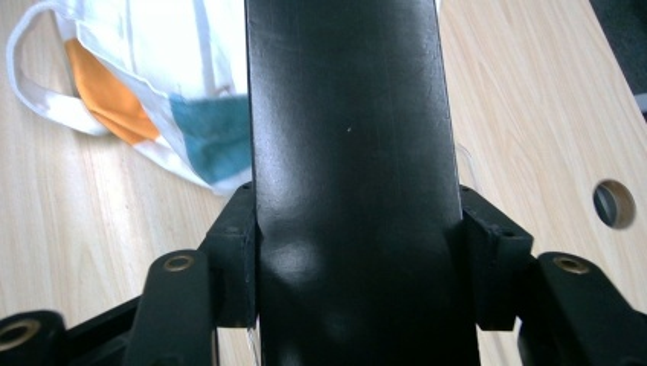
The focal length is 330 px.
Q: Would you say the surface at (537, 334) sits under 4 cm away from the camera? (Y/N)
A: N
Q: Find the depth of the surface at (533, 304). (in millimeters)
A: The surface at (533, 304) sits about 67 mm away.
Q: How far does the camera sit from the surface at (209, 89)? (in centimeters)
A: I'd estimate 23.5 cm.
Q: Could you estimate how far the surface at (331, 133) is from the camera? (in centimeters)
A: Its depth is about 8.2 cm.
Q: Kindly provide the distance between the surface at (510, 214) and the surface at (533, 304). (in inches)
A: They're about 10.3 in apart.
